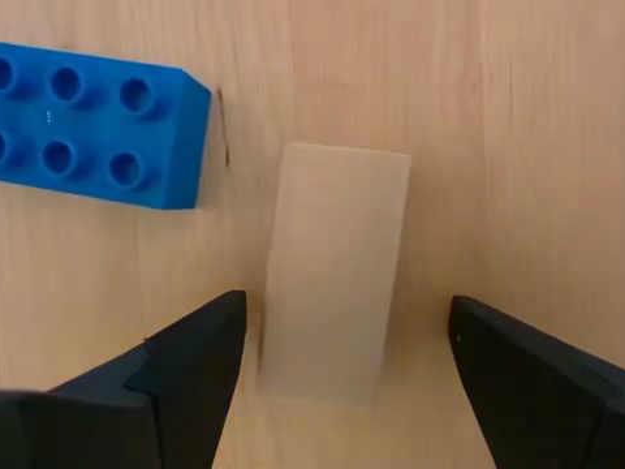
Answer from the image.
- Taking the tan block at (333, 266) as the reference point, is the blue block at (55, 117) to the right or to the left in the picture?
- left
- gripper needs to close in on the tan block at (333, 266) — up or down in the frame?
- up
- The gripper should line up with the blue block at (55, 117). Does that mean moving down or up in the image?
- up
